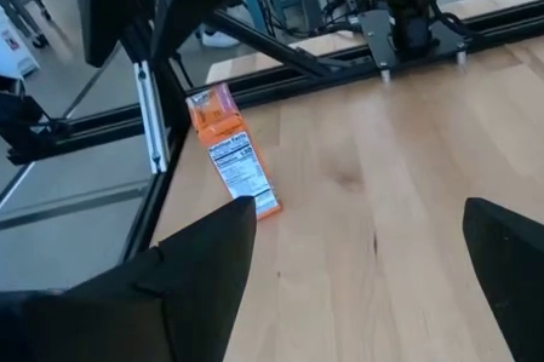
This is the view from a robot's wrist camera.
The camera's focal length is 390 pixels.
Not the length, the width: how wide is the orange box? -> 3.9 cm
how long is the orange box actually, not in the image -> 13.6 cm
